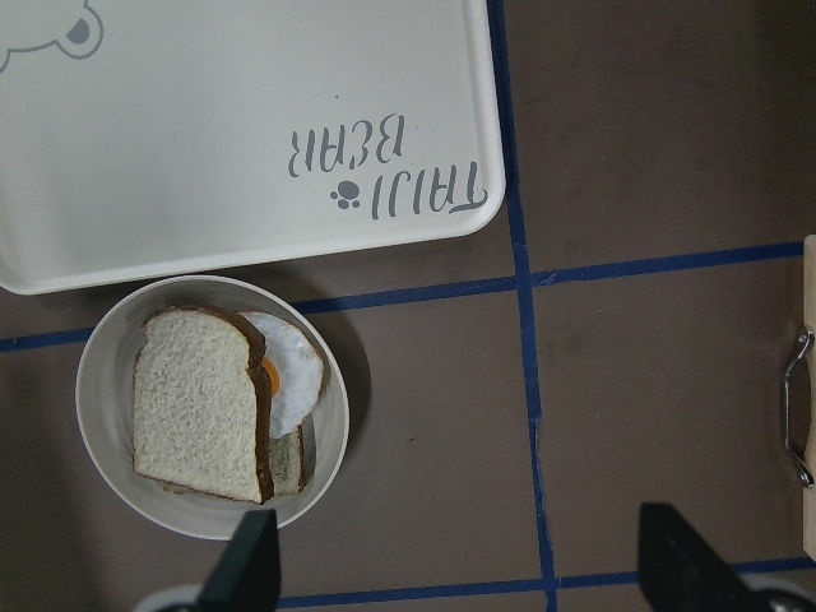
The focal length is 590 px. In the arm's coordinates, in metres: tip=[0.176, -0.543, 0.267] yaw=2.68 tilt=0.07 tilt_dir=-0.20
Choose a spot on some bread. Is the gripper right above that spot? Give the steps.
Bread: pixel (202, 394)
Where the gripper would land: (453, 338)
Offset right in the image ≈ -0.170 m
Offset up in the image ≈ -0.030 m
Image right, in the arm's axes = (cos(yaw), sin(yaw)) = (cos(2.68), sin(2.68)) = (-0.895, 0.445)
Image up, in the arm's axes = (-sin(yaw), cos(yaw)) = (-0.445, -0.895)
Move = offset right × image right + offset up × image up = -0.170 × (-0.895, 0.445) + (-0.030) × (-0.445, -0.895) = (0.166, -0.049) m
Goal = tip + move = (0.176, -0.543) + (0.166, -0.049) = (0.342, -0.592) m
Distance to move = √(0.166² + (-0.049)²) = 0.173 m
Lined up (within 0.02 m)? 0.173 ≥ 0.02, so no
